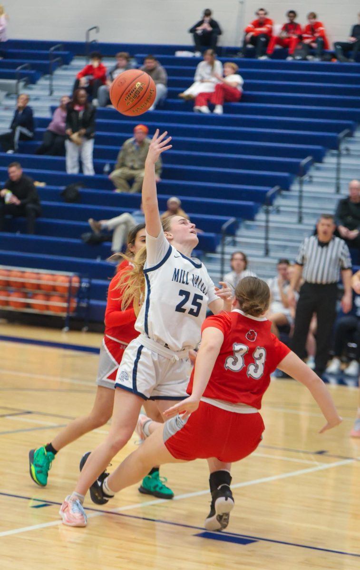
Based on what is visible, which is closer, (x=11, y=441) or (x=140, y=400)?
(x=140, y=400)

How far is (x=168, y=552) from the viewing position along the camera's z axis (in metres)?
3.85

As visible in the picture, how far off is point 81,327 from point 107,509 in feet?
30.4

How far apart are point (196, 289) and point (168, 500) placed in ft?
4.40

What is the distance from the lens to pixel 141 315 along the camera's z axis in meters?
4.29

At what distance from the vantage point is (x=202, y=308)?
430cm

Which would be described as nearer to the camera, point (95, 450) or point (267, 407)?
point (95, 450)

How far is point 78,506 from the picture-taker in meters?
4.14

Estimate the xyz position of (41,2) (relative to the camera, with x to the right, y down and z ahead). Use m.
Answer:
(-3.57, -7.30, 22.17)

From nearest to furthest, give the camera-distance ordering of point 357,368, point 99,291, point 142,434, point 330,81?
point 142,434, point 357,368, point 99,291, point 330,81

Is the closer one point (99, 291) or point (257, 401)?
point (257, 401)

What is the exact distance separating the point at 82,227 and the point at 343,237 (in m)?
5.09

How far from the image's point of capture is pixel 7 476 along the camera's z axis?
5.07 metres

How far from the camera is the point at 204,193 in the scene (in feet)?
50.7

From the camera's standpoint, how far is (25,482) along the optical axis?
4.97 m

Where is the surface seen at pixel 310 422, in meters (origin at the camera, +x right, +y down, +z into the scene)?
(1.17, 1.24, 7.71)

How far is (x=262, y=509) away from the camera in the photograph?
4762mm

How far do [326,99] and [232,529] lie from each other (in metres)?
13.4

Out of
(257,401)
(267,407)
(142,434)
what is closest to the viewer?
(257,401)

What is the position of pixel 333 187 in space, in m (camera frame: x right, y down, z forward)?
(2.70, -1.71, 15.14)

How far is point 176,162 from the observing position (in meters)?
16.4

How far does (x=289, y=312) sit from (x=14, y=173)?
5987 millimetres

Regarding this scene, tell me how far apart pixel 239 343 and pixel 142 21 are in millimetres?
18150
